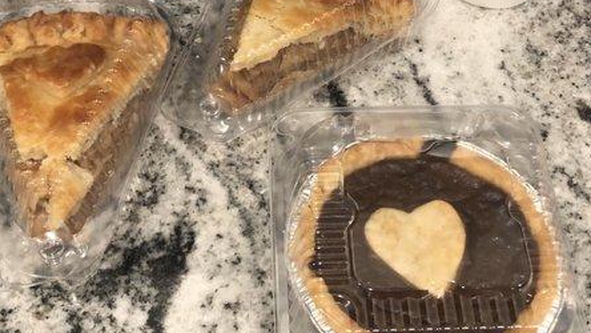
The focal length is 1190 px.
width across the heart-shaped pastry cutout located at (419,244): 0.05 m.
